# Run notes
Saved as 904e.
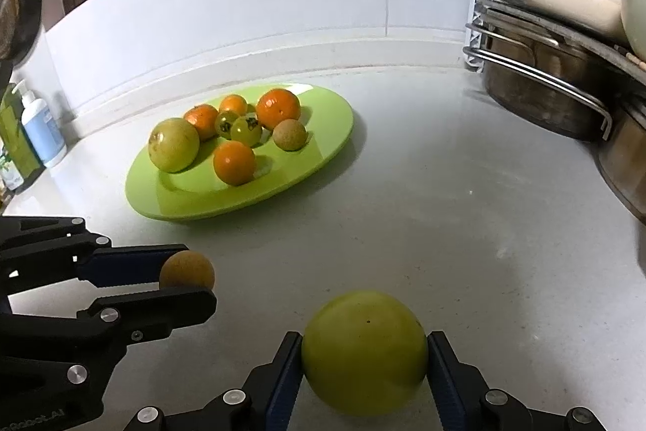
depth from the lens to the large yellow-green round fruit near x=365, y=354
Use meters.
0.093 m.
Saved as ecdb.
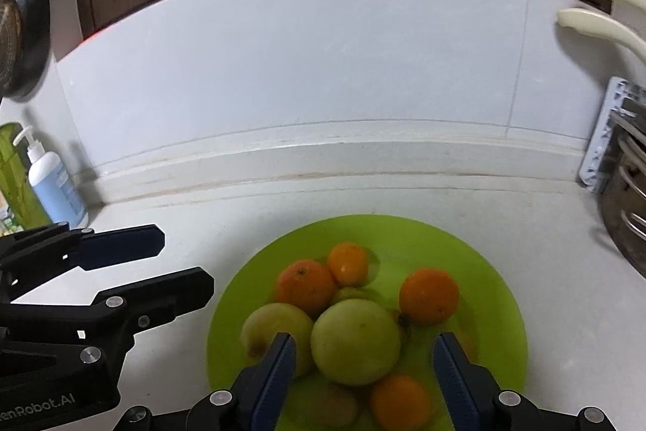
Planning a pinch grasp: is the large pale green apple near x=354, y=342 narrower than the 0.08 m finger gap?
Yes.
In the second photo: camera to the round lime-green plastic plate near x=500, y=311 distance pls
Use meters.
0.202 m.
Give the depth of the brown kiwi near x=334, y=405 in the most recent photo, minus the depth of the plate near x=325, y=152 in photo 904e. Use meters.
-0.055 m.
